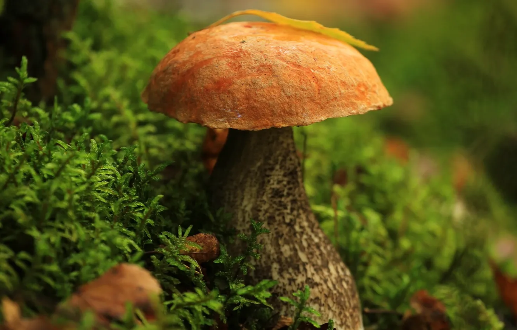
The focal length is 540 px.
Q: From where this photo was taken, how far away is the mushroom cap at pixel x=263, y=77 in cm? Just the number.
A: 14.9
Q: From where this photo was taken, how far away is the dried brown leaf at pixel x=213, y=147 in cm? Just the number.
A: 21.6
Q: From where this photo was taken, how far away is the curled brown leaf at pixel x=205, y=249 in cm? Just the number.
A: 16.2
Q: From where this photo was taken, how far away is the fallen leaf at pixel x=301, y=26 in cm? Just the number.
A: 17.3
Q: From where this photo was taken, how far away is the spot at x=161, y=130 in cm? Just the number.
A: 24.0
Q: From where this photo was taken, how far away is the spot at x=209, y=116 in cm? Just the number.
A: 14.8
